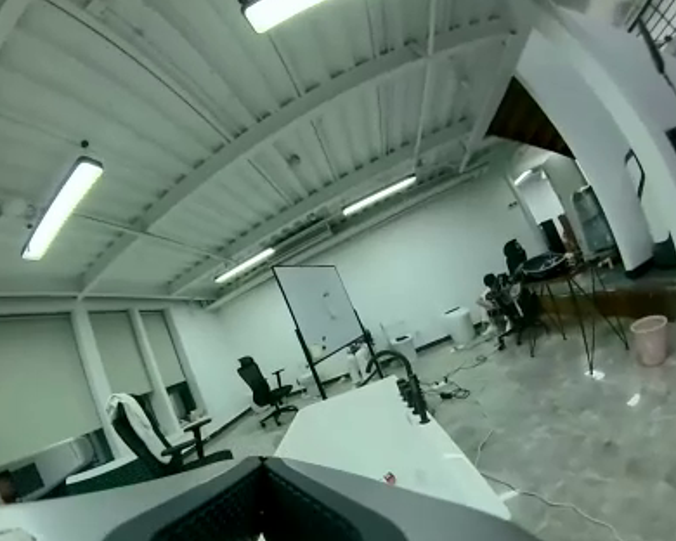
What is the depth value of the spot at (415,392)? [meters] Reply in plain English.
Close to 0.91 meters.
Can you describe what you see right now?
A tilted view of a large, pale room with ceiling lights, a white table in front, office chairs, a whiteboard, and cables on a shiny floor.
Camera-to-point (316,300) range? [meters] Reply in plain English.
2.37 meters.
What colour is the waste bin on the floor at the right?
The waste bin is pink.
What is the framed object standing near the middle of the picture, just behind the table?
A whiteboard on a stand
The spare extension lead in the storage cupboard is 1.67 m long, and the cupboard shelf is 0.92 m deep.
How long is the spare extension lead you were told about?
1.67 m
